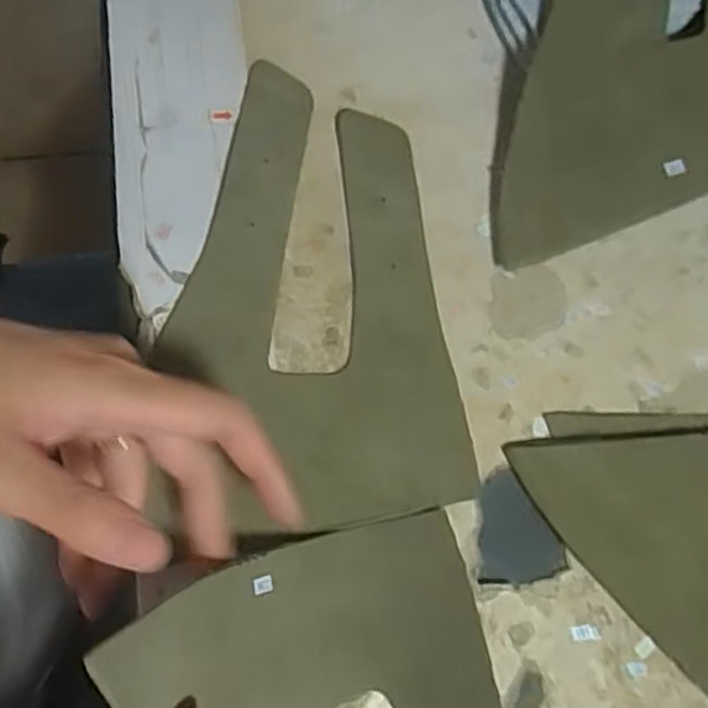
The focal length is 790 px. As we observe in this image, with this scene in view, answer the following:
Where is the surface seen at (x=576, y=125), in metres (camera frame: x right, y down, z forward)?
(0.084, -0.093, 0.333)

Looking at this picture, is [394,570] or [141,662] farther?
[394,570]

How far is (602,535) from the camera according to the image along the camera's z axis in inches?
12.59

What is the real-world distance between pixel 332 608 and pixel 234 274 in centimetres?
12.9

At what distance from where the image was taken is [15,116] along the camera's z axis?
1.115m

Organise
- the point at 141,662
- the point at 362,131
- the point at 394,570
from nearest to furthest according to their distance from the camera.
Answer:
the point at 141,662, the point at 394,570, the point at 362,131

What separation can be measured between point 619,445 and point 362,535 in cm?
10.3

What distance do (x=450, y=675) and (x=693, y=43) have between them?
268mm

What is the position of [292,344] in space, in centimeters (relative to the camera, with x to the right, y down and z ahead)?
(-2.7, -0.5, 30.9)

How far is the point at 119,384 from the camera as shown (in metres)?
0.235

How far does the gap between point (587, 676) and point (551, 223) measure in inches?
6.70

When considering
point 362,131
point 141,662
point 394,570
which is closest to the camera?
point 141,662

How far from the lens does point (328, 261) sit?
1.041ft

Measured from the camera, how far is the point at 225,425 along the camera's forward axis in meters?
0.246

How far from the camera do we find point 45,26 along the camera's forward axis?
111.2cm

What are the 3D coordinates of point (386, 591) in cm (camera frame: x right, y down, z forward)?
(0.8, 8.5, 29.6)

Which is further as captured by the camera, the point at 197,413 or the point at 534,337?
the point at 534,337

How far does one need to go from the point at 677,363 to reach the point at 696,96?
11.0 centimetres

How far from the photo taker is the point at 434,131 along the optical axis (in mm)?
335

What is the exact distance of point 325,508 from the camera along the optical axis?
0.301 metres

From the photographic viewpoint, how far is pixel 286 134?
318 mm

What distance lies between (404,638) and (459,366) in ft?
0.338

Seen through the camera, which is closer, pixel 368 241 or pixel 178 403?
pixel 178 403
